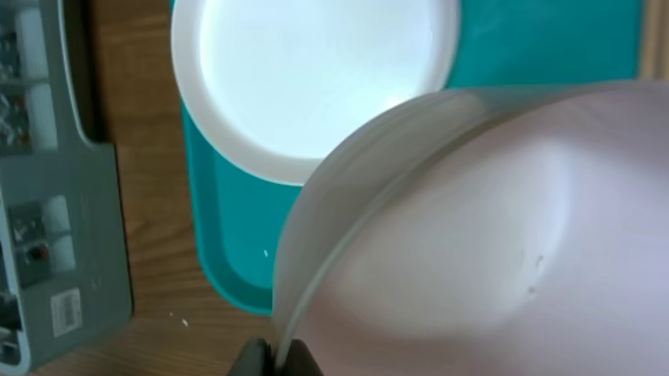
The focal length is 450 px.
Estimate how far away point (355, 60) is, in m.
0.283
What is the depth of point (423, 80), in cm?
26.8
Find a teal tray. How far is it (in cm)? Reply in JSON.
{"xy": [552, 2], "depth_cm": 23.8}
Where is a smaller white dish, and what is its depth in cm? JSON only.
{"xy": [315, 32], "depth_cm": 29.1}
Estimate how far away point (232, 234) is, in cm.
35.3
